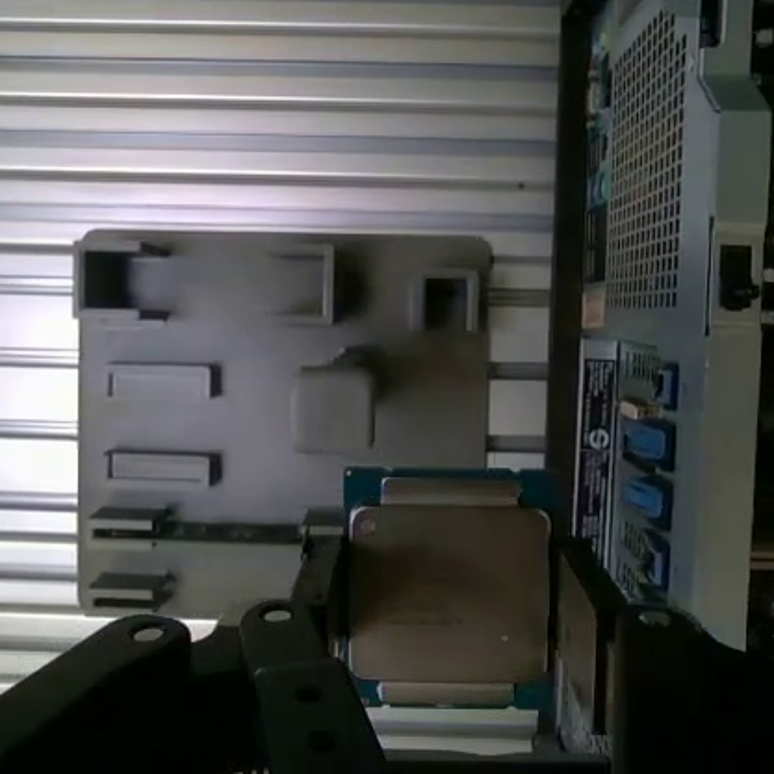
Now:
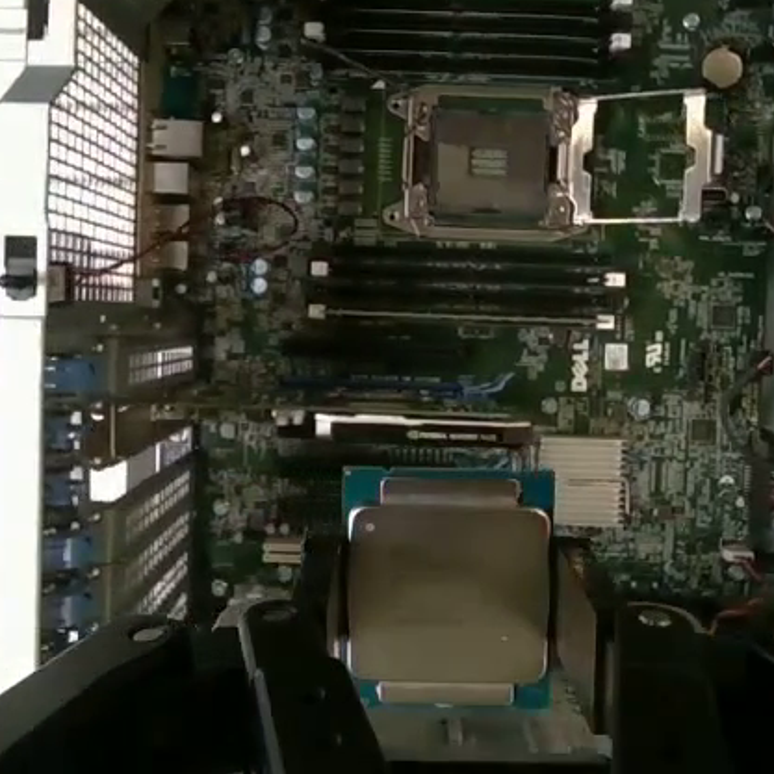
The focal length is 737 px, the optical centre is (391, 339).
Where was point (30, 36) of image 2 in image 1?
[702, 44]
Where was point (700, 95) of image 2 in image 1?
out of view
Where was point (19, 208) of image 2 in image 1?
[739, 218]
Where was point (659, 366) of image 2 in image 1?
out of view
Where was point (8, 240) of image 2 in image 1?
[723, 249]
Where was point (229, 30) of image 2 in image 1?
hidden
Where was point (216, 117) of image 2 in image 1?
hidden
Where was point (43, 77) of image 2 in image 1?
[727, 85]
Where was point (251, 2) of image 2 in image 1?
hidden
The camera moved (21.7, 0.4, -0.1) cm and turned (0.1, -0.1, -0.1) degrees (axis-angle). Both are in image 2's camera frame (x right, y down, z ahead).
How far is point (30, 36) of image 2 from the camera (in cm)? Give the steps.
In image 1: (702, 44)
Lens distortion: small
Corrected for the turn = (702, 44) rotated by (-0.1, 0.1, 0.1) degrees = (704, 46)
Disparity in x = 704 - 30 = 674 px
Pixels from centre = 704 - 391 = 313 px
Depth = (focal length · move right - pixels from centre · move ahead) / disparity = (737 · 21.7 - 313 · (-0.1)) / 674 = (15992.9 - (-31.3)) / 674 = 16024.2 / 674 = 23.8 cm
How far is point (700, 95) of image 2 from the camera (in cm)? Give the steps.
In image 1: out of view, so can't triangulate
Depth ≈ 33.5 cm
